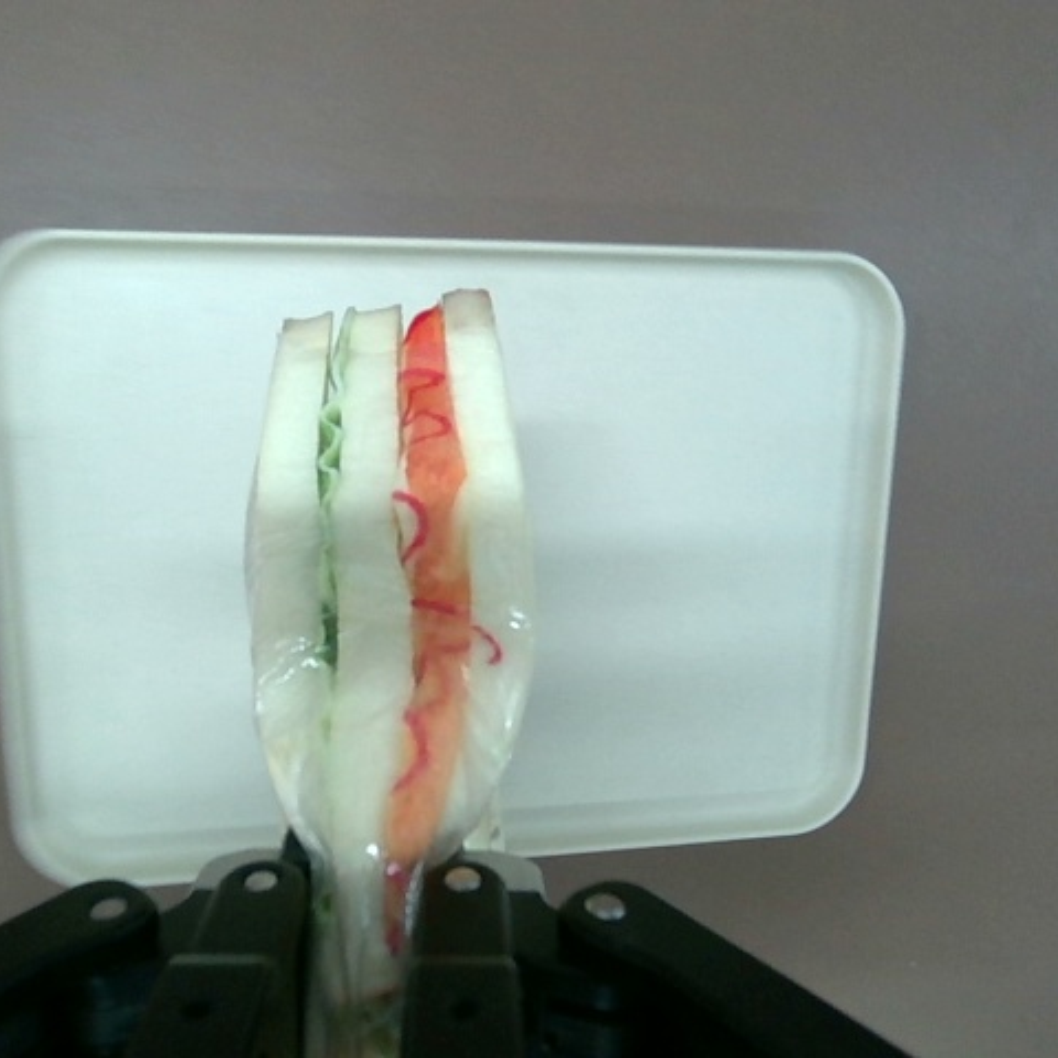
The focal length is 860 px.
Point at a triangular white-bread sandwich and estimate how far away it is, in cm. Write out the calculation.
Position in the image: (391, 638)
Endpoints: (255, 686), (532, 665)
Size in the image = sqrt((532 - 255)**2 + (686 - 665)**2) = 278 px
Physical size ~ 4.5 cm
Depth = focal length * physical size / size in the image = 860 * 4.5 / 278 = 13.9 cm
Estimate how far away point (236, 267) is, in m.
0.333
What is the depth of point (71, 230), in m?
0.323
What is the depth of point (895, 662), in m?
0.406
